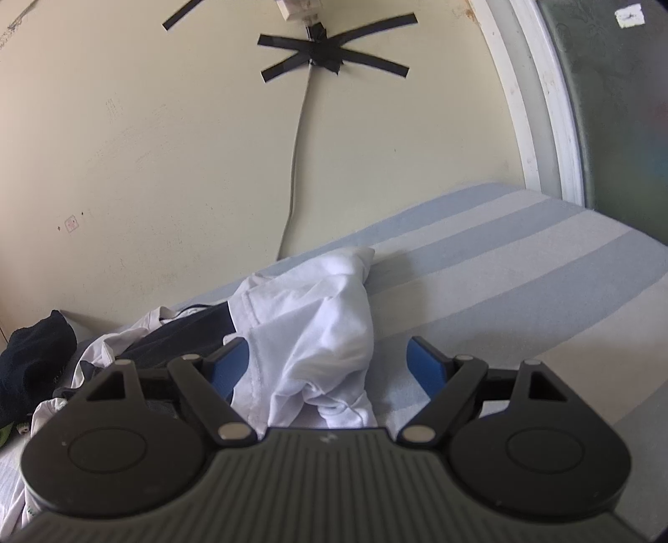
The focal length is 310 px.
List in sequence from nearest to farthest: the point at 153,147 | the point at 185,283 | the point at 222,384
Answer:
the point at 222,384 → the point at 153,147 → the point at 185,283

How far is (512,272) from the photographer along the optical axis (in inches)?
7.89

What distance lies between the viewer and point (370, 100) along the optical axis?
0.361 meters

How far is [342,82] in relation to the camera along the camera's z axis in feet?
1.144

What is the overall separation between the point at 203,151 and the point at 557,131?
47.6 cm

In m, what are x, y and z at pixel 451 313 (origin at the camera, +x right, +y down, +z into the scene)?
(0.080, 0.028, 0.191)

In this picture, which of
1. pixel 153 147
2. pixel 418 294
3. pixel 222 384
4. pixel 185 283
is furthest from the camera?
pixel 185 283

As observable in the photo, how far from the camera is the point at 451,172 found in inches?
16.03

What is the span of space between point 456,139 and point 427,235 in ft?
0.593

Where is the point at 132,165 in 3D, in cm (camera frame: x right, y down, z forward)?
(-28.2, -15.1, 37.0)

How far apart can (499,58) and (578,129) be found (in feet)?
0.493

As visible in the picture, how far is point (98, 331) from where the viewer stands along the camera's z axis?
0.484 m

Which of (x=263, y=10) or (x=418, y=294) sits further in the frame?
(x=263, y=10)

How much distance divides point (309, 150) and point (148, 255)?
29.0 cm

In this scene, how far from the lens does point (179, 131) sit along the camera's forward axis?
35.8cm

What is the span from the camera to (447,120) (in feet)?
1.234

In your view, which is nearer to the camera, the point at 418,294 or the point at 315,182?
the point at 418,294

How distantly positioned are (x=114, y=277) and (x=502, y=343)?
1.782 ft

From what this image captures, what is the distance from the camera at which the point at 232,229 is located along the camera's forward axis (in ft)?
1.385

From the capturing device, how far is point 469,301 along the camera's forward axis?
193mm

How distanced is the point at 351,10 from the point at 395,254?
327 mm

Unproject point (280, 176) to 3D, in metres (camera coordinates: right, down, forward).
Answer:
(-0.063, -0.123, 0.397)

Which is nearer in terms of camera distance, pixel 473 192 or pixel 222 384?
pixel 222 384
